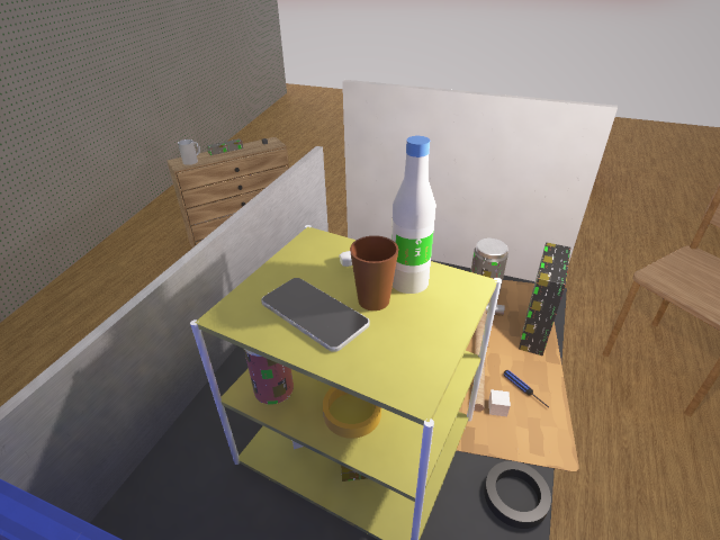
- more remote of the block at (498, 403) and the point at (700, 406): point at (700, 406)
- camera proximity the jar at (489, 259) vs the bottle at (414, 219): bottle
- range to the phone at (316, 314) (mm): 665
